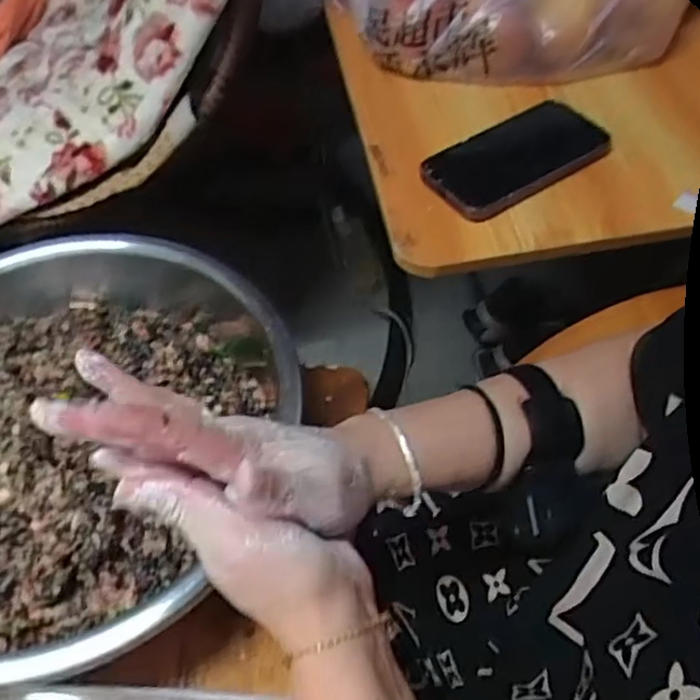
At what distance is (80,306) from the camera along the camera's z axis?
2.231 ft

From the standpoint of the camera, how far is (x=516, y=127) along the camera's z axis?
0.625m

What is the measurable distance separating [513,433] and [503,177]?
25.4 centimetres

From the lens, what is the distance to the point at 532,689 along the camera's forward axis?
15.80 inches

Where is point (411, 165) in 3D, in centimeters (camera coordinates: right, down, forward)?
(5.4, -16.1, 61.0)

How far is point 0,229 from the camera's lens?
794 mm

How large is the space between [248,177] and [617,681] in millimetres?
1309

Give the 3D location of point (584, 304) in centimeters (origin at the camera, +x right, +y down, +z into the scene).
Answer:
(38.4, -7.5, 115.0)

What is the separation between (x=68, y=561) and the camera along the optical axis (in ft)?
1.657

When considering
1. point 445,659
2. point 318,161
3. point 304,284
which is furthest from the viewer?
point 318,161

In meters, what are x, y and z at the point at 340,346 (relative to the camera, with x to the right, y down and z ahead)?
(-0.017, -0.007, 1.335)

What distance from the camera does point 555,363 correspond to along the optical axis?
455mm

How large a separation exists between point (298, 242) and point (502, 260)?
86.8cm

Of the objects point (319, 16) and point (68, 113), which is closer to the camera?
point (68, 113)

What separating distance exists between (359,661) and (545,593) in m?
0.192

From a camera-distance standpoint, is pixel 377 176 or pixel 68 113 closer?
pixel 377 176

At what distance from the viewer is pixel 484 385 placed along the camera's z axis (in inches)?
17.81

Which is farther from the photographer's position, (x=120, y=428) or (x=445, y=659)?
(x=445, y=659)

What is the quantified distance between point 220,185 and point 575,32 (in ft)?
3.024

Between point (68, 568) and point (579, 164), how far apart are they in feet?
1.690

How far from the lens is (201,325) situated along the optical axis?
69.2 centimetres

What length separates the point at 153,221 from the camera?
1.383m

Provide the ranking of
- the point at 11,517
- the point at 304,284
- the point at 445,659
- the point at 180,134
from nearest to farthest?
1. the point at 11,517
2. the point at 445,659
3. the point at 180,134
4. the point at 304,284
